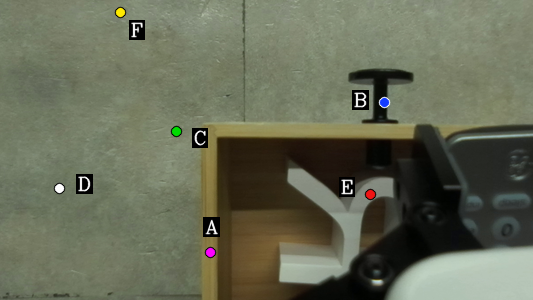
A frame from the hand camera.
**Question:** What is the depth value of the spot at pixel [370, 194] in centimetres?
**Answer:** Measured from the camera, the spot at pixel [370, 194] is 21.2 cm away.

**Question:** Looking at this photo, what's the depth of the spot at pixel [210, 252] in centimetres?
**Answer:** The spot at pixel [210, 252] is at a depth of 19.0 cm.

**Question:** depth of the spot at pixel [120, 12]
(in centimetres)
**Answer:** The camera sees the spot at pixel [120, 12] at a depth of 33.4 cm.

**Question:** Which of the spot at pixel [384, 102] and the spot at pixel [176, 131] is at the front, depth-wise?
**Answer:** Between the spot at pixel [384, 102] and the spot at pixel [176, 131], the one closer to the camera is the spot at pixel [384, 102].

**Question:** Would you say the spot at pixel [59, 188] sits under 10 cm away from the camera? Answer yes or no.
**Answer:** No.

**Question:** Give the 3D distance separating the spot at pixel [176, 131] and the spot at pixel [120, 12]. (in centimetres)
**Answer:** Taking depth into account, the spot at pixel [176, 131] and the spot at pixel [120, 12] are 9.0 cm apart.

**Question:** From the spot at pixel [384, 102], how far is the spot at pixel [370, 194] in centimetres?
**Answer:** The spot at pixel [384, 102] and the spot at pixel [370, 194] sit about 4.3 cm from each other.

